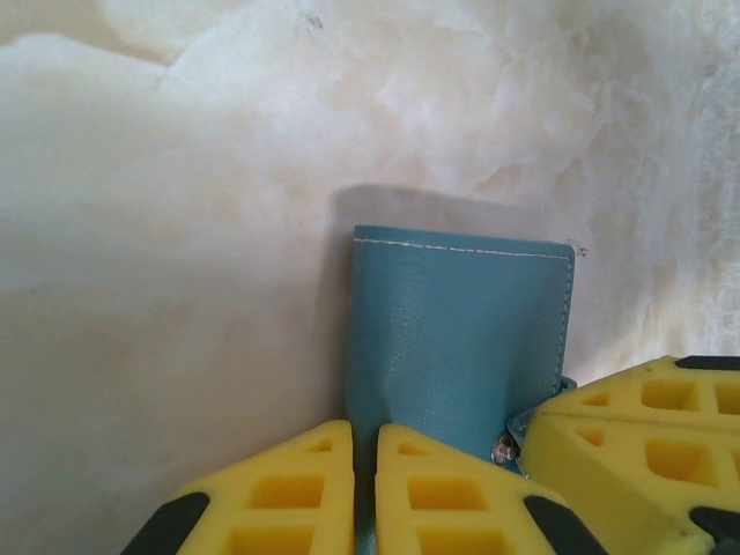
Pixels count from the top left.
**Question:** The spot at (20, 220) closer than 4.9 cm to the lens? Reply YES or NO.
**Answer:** NO

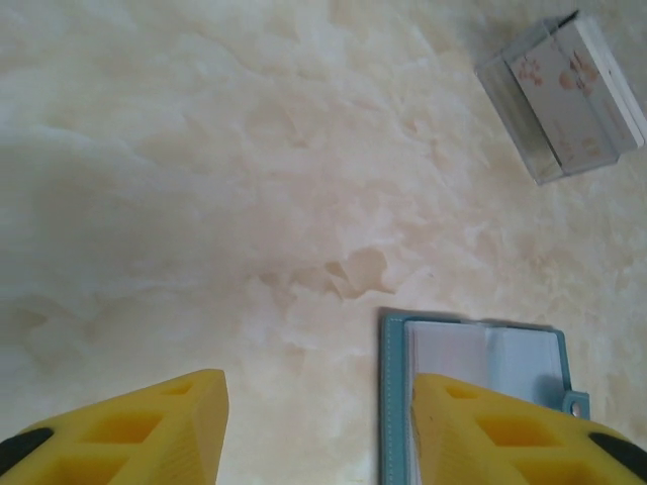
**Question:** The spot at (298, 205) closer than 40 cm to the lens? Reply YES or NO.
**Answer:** YES

